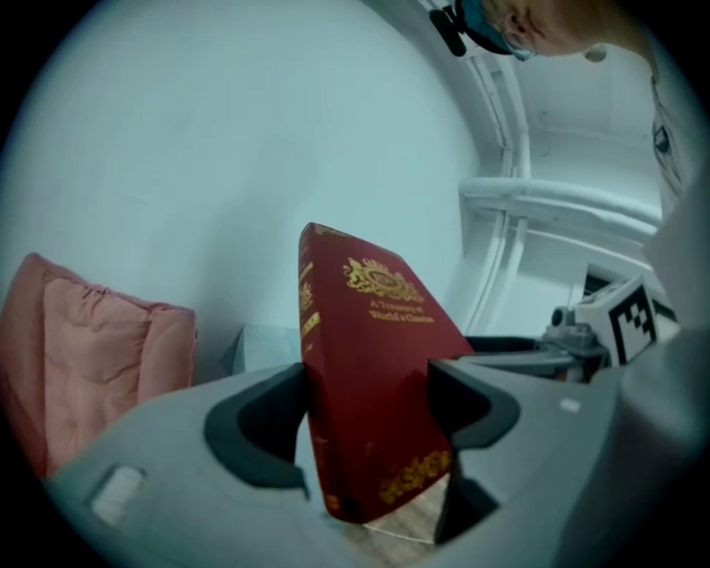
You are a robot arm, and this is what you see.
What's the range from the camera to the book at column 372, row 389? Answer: 74 mm
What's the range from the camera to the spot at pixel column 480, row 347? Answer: 158 mm
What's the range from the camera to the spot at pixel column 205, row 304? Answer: 448 mm
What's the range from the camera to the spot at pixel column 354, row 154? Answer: 605 mm
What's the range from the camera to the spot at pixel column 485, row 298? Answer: 1182 mm
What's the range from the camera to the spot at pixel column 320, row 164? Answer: 544 mm
